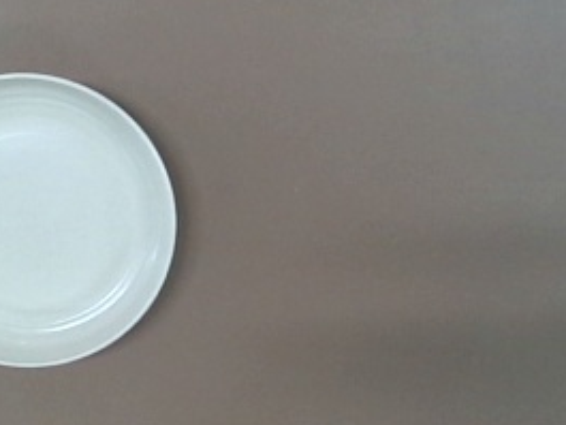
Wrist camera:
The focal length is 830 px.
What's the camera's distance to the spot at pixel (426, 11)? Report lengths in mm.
561 mm

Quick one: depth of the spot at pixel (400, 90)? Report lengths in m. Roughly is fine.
0.57 m

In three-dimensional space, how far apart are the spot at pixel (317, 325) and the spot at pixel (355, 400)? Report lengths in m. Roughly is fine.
0.06 m

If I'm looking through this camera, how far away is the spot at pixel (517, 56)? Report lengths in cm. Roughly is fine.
58 cm

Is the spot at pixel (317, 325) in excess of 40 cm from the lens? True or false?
true

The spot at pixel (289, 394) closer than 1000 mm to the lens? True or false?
true

